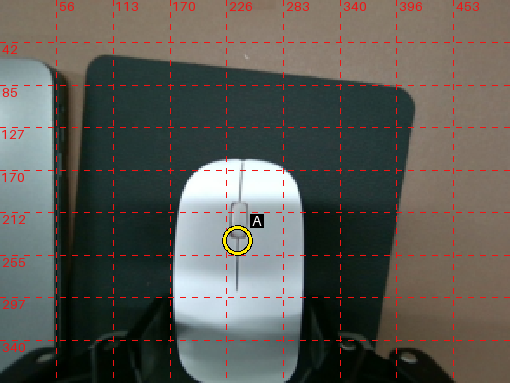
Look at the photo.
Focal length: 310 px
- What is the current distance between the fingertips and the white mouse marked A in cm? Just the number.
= 5.2
